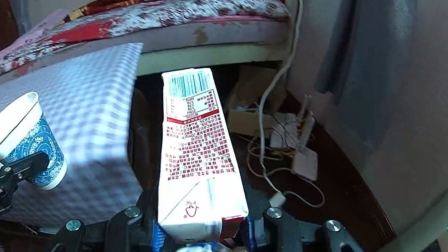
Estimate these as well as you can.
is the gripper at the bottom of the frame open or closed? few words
closed on a carton
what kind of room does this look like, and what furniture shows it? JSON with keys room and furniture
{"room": "bedroom", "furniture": "bed"}
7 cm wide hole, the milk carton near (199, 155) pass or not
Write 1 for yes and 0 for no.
1
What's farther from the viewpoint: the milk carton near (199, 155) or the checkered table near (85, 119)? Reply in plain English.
The checkered table is deeper.
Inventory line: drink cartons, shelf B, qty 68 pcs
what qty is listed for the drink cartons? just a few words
68 pcs
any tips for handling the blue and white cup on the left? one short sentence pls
Grip it lightly and keep it upright, since it could crush or spill.
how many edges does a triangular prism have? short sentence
A triangular prism has nine edges.
